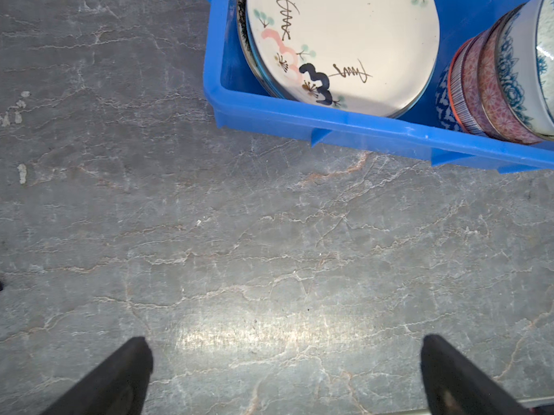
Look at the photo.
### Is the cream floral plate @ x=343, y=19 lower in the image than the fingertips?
no

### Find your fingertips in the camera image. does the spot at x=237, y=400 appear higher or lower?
lower

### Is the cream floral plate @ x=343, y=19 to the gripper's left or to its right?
right

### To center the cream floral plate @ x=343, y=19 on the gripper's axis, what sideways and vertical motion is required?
right 7.0cm, up 11.5cm

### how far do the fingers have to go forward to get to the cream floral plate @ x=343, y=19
26.9cm

